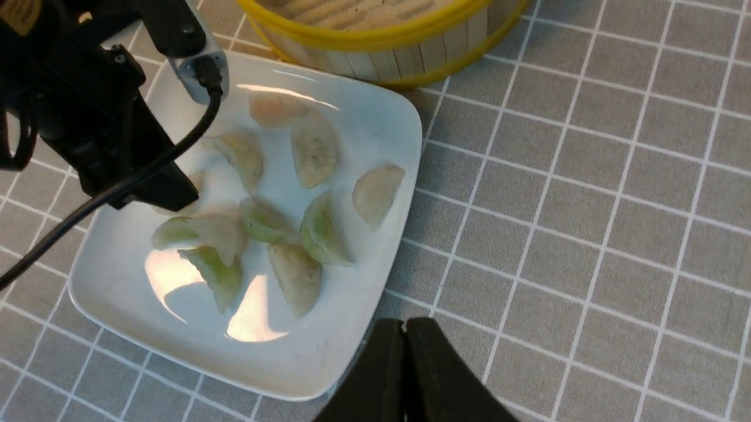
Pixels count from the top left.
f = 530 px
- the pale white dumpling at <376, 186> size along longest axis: 4.2 cm
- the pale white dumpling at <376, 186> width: 2.9 cm
